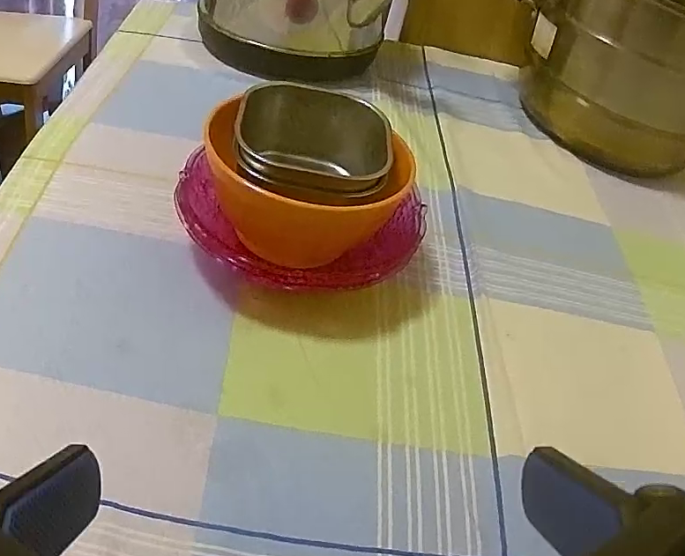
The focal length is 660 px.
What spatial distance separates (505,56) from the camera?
89.0 cm

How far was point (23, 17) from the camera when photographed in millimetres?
1540

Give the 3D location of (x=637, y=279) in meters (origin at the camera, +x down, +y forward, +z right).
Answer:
(0.001, 0.576, 0.278)

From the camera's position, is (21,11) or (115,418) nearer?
(115,418)

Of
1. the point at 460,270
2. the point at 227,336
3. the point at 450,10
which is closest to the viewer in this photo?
the point at 227,336

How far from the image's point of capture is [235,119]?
0.428 meters

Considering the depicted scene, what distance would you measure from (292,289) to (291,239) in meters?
0.034

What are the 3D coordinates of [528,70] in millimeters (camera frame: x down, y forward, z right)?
(-251, 749, 226)

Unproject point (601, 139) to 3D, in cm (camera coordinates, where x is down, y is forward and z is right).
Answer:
(-15.6, 68.9, 29.2)

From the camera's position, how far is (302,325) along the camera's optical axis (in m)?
0.453

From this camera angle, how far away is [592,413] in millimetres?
444

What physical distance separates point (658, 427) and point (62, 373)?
42.0cm

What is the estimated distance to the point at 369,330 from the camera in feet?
1.527

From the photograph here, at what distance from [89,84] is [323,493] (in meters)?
0.499

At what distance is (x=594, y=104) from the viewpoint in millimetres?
671

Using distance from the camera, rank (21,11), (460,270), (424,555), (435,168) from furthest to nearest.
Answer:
(21,11), (435,168), (460,270), (424,555)

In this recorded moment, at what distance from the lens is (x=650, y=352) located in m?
0.506

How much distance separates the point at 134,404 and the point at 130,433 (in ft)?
0.069

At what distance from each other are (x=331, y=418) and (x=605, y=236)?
0.369 meters

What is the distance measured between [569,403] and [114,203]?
38.2 centimetres

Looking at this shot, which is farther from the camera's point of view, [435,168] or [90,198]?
[435,168]

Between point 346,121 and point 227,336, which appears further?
point 346,121

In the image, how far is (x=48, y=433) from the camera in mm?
346
